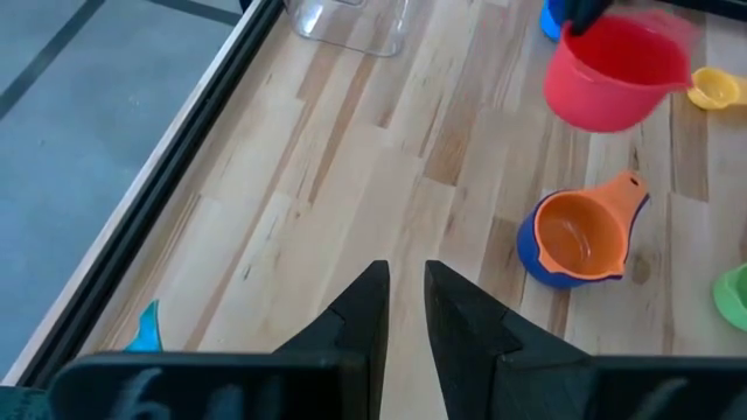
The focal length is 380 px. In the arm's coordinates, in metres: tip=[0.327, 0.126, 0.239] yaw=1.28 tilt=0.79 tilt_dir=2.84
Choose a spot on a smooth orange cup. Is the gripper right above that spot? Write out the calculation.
Smooth orange cup: pixel (574, 232)
Going straight down, the gripper lands at: (386, 354)
Gap right in the image ~ 0.189 m
Gap up in the image ~ 0.114 m
Image right, in the arm's axes = (cos(yaw), sin(yaw)) = (cos(1.28), sin(1.28)) = (0.287, 0.958)
Image up, in the arm's axes = (-sin(yaw), cos(yaw)) = (-0.958, 0.287)
Move = gap right * image right + gap up * image up = 0.189 * (0.287, 0.958) + 0.114 * (-0.958, 0.287) = (-0.055, 0.214) m
Goal = tip + move = (0.327, 0.126) + (-0.055, 0.214) = (0.272, 0.340) m
Distance to move = sqrt((-0.055)**2 + 0.214**2) = 0.221 m
Lined up (within 0.02 m)? 0.221 >= 0.02, so no
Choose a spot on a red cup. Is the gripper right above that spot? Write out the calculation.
Red cup: pixel (619, 65)
Going straight down, the gripper lands at: (386, 354)
Gap right in the image ~ 0.156 m
Gap up in the image ~ 0.171 m
Image right, in the arm's axes = (cos(yaw), sin(yaw)) = (cos(1.28), sin(1.28)) = (0.287, 0.958)
Image up, in the arm's axes = (-sin(yaw), cos(yaw)) = (-0.958, 0.287)
Move = gap right * image right + gap up * image up = 0.156 * (0.287, 0.958) + 0.171 * (-0.958, 0.287) = (-0.119, 0.199) m
Goal = tip + move = (0.327, 0.126) + (-0.119, 0.199) = (0.208, 0.325) m
Distance to move = sqrt((-0.119)**2 + 0.199**2) = 0.232 m
Lined up (within 0.02 m)? 0.232 >= 0.02, so no
